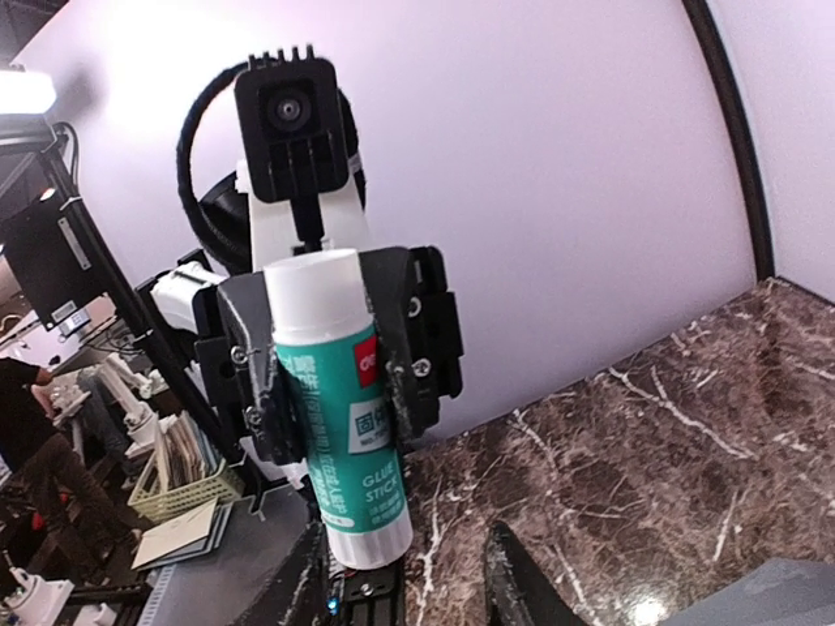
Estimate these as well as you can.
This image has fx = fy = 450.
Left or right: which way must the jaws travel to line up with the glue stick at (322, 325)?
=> left
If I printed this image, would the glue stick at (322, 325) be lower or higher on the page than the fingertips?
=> higher
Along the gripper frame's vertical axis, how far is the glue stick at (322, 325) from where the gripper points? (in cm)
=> 4.6 centimetres up
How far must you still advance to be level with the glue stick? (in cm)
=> 1.9 centimetres
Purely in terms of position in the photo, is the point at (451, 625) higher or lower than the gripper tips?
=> lower
